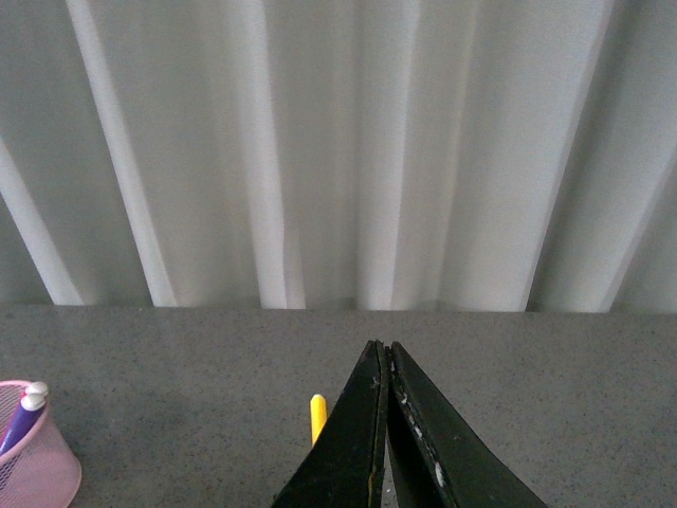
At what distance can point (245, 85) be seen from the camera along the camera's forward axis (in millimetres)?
447

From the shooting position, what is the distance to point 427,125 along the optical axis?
0.47 m

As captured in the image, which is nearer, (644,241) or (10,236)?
(644,241)

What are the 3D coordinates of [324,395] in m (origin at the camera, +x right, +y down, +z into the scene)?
(-0.016, 0.149, 0.462)

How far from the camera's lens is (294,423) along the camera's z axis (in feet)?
1.41

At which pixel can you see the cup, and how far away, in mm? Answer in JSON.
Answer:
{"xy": [36, 463], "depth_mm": 311}

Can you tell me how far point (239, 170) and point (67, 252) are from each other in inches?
10.13

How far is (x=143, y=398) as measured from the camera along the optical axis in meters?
0.46

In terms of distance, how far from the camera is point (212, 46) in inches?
17.71

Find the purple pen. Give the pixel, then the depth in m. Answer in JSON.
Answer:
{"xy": [20, 418], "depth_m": 0.300}

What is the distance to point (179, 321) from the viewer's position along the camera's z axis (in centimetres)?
57.4

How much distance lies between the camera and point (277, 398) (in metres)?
0.46

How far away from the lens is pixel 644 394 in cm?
46.2

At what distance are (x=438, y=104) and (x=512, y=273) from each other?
0.821ft

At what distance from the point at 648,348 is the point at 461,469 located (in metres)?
0.60

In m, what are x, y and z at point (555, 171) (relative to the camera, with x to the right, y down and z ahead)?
(0.248, -0.100, 0.479)

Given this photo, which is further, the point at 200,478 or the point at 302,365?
the point at 302,365

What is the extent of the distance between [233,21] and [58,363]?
44.0 cm
